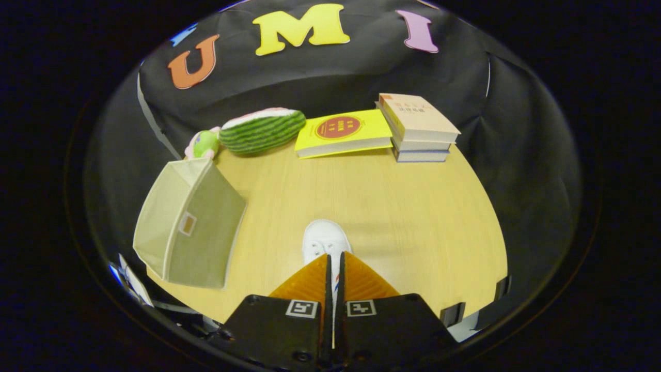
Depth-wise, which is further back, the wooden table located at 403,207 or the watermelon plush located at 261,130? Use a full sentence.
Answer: In terms of distance to the camera, between the wooden table located at 403,207 and the watermelon plush located at 261,130 the larger belongs to the watermelon plush.
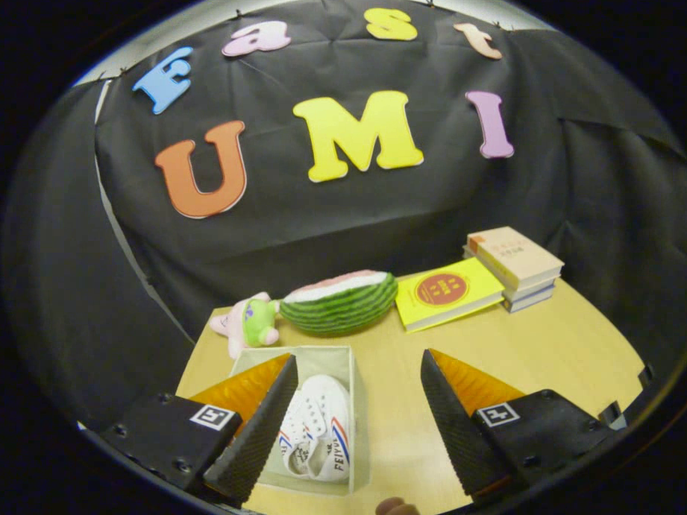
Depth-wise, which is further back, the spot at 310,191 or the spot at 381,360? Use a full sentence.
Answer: In terms of distance to the camera, between the spot at 310,191 and the spot at 381,360 the larger belongs to the spot at 310,191.
